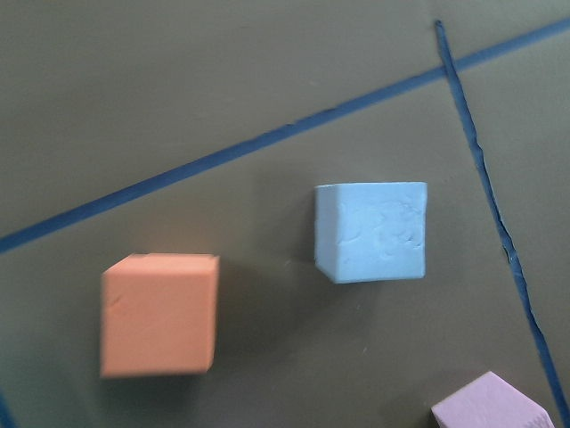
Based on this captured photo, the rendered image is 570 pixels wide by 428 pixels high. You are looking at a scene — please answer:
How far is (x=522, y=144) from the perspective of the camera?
338 millimetres

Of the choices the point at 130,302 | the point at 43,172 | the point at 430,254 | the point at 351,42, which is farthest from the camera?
the point at 430,254

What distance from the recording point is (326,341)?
0.324 m

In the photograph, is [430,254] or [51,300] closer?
[51,300]

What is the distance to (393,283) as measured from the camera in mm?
330

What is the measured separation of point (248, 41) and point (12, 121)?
17.1 cm

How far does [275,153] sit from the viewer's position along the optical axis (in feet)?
1.012

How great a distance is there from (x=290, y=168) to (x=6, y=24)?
21.5 centimetres

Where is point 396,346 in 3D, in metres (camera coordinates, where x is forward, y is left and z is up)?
(0.334, -0.090, -0.105)

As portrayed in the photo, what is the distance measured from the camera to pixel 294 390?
0.323 metres

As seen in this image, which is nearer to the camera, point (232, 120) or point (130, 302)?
point (130, 302)

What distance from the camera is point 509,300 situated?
0.346 metres

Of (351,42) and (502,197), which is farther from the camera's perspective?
(502,197)

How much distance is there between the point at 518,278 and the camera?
34.6 cm

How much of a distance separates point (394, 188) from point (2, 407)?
1.024 ft

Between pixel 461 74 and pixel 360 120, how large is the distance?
91 millimetres

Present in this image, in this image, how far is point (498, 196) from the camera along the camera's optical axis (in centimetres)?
33.8

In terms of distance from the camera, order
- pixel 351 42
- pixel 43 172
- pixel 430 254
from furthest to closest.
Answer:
pixel 430 254
pixel 351 42
pixel 43 172

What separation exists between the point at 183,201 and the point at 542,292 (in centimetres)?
30.5

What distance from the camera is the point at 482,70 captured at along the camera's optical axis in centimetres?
32.9

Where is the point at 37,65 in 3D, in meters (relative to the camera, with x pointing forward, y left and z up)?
(0.280, 0.168, 0.102)

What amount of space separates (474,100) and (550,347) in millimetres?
221

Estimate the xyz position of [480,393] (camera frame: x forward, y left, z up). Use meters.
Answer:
(0.330, -0.156, -0.142)
